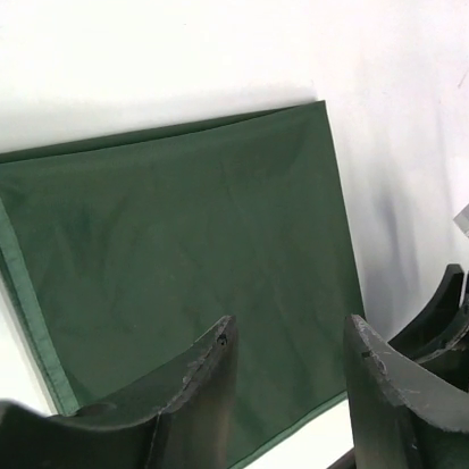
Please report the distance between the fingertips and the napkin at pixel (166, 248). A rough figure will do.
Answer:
0.16 metres
